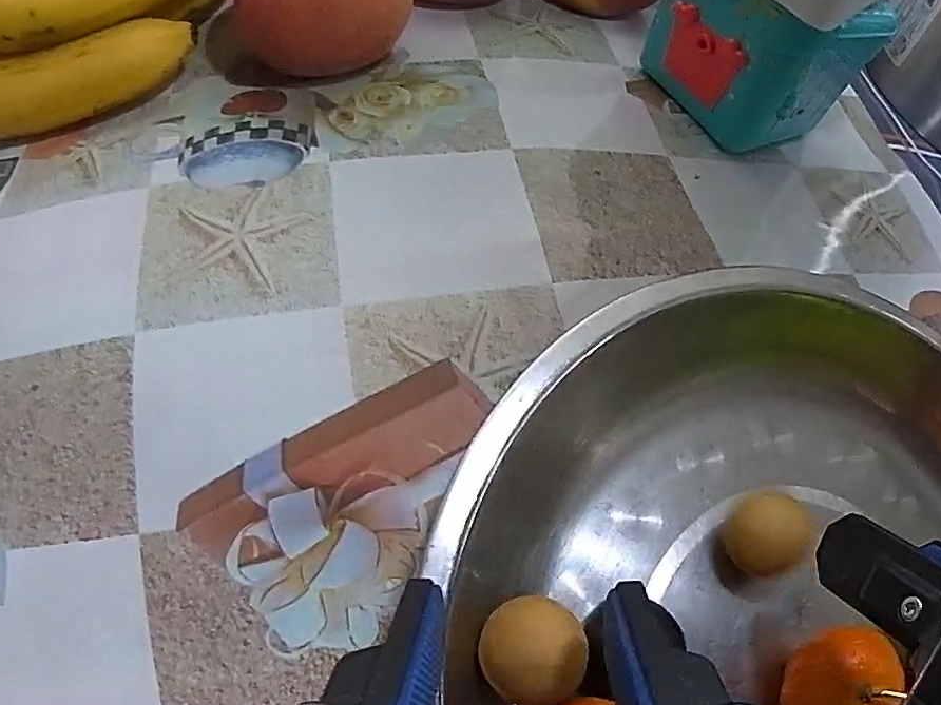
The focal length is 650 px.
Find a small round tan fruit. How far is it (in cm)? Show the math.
Pixel: (533, 648)
Endpoints: (481, 669), (584, 635)
Apparent span = √((584 - 481)² + (669 - 635)²) = 108 px
Real span ≈ 2.4 cm
Distance = focal length · real span / apparent span = 650 · 2.4 / 108 = 14.4 cm
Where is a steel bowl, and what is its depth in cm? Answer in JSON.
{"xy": [714, 386], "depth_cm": 19.6}
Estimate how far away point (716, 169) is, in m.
0.247
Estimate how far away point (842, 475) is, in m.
0.201
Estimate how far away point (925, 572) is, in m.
0.119
